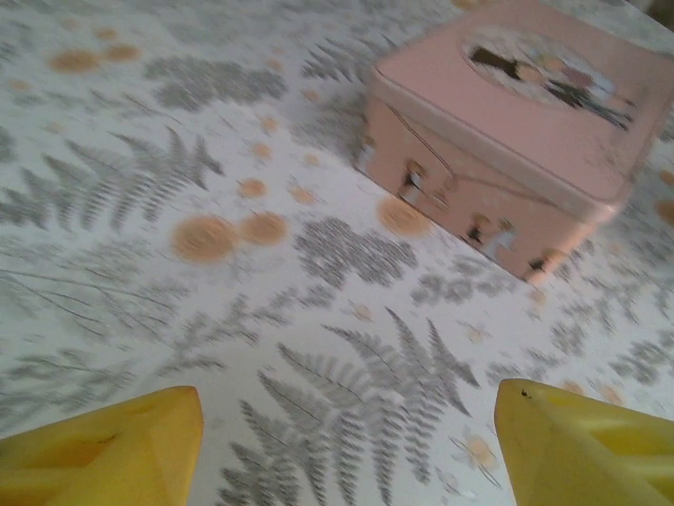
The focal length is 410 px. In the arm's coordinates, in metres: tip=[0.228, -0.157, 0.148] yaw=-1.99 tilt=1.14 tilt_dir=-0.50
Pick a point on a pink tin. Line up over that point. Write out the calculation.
Pink tin: at (516, 120)
Where the gripper would land: (302, 497)
Error right in the picture ≈ 0.119 m
Error up in the picture ≈ 0.197 m
Picture right, in the arm's axes = (cos(yaw), sin(yaw)) = (cos(-1.99), sin(-1.99)) = (-0.407, -0.913)
Picture up, in the arm's axes = (-sin(yaw), cos(yaw)) = (0.913, -0.407)
Move = error right · picture right + error up · picture up = 0.119 · (-0.407, -0.913) + 0.197 · (0.913, -0.407) = (0.131, -0.189) m
New position = tip + move = (0.228, -0.157) + (0.131, -0.189) = (0.359, -0.346) m
Length of the move = √(0.131² + (-0.189)²) = 0.230 m
Lined up to begin with (within 0.02 m)? 0.230 ≥ 0.02, so no
